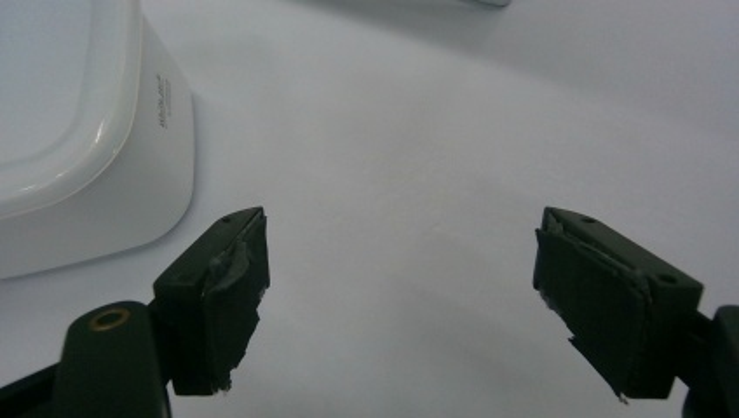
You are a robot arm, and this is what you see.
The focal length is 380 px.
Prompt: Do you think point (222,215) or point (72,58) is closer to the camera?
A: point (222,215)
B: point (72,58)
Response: B

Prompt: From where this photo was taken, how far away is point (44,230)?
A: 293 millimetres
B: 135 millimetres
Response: B

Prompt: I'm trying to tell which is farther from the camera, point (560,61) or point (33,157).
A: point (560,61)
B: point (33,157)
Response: A

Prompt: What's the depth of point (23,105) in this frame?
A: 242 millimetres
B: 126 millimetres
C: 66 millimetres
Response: B

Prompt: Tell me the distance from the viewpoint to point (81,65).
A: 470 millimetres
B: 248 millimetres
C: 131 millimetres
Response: C

